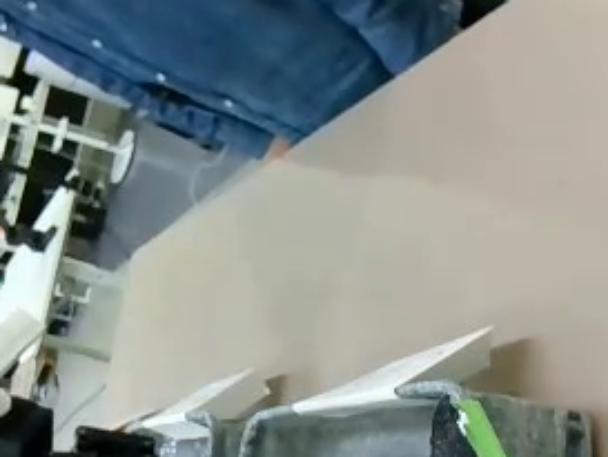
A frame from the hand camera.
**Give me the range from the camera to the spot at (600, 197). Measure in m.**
0.52

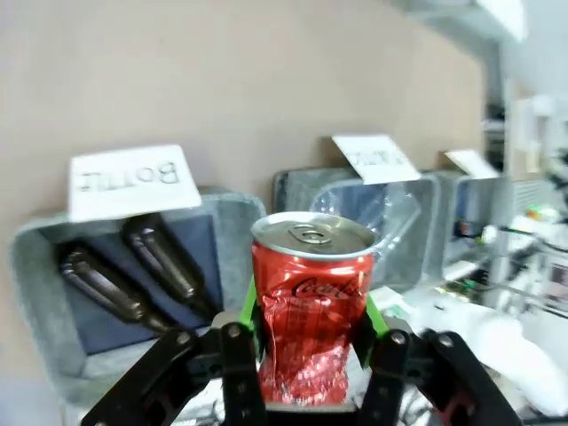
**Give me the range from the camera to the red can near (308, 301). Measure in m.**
0.12

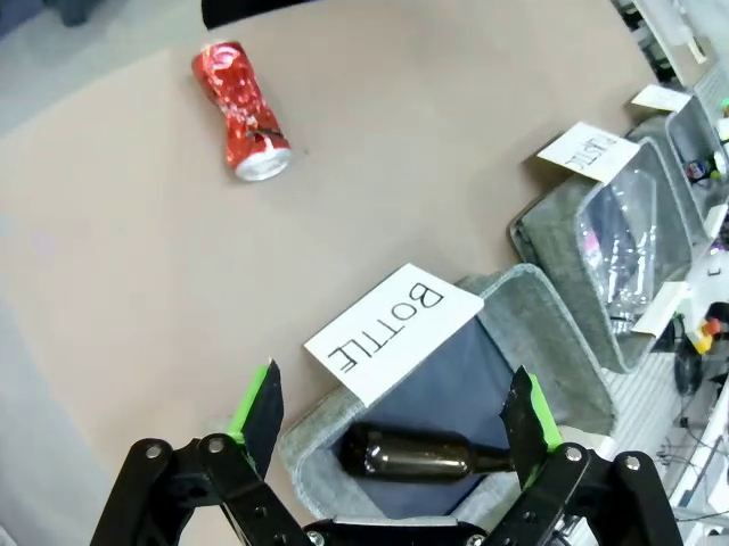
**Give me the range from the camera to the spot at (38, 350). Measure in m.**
0.24

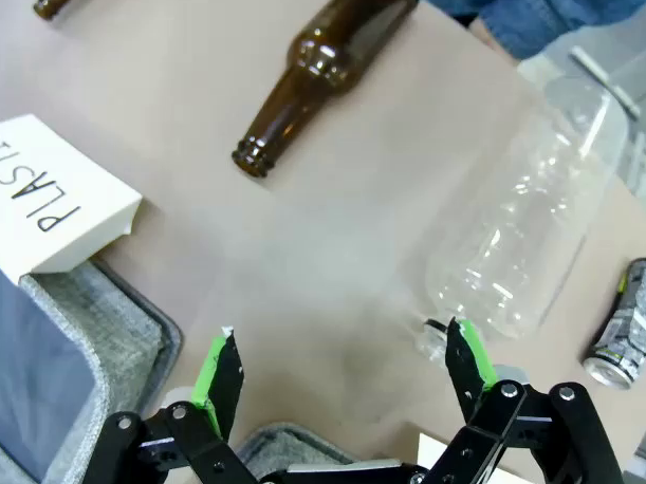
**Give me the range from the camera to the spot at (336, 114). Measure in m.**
0.22

